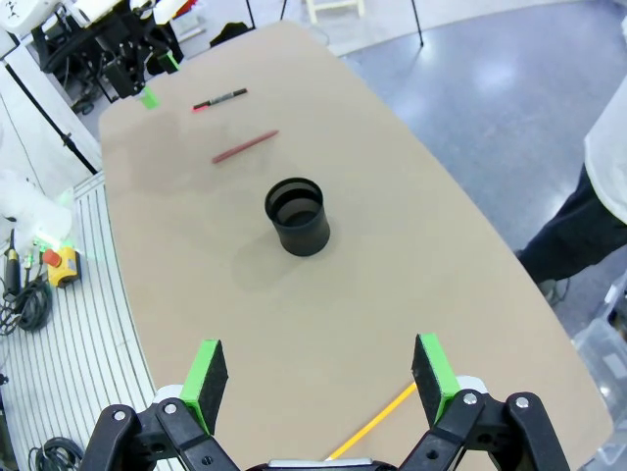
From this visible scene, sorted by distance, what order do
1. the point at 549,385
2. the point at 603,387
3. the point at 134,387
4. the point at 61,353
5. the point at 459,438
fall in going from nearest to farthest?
the point at 459,438
the point at 549,385
the point at 134,387
the point at 61,353
the point at 603,387

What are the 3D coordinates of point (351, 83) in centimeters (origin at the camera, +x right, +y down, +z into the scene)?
(8.1, -34.8, 71.6)

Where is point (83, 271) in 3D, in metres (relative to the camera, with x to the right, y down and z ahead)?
(-0.580, 0.066, 0.767)

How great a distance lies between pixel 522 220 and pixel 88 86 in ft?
11.33

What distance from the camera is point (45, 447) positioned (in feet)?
1.76

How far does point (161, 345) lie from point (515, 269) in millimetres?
581

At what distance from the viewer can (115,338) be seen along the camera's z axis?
26.85 inches

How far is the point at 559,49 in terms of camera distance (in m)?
2.06

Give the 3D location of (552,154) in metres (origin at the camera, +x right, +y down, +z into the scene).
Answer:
(1.349, -0.511, 1.654)

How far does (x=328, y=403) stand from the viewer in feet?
1.51

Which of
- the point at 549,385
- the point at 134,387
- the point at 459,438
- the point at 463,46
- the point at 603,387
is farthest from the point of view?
the point at 463,46

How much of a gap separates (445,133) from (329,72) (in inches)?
50.40

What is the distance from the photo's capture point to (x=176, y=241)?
23.77 inches

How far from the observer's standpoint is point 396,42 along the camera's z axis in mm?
2210

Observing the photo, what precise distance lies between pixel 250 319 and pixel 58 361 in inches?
22.41

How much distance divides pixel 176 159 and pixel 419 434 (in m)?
0.67

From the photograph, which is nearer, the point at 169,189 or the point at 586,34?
the point at 169,189

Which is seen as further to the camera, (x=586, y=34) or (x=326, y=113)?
(x=586, y=34)

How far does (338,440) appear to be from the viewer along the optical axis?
437mm

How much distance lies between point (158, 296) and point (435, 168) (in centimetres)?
53.2

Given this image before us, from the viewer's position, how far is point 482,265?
1.682 feet

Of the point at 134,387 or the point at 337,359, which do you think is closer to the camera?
the point at 337,359

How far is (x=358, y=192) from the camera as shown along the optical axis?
1.953 ft
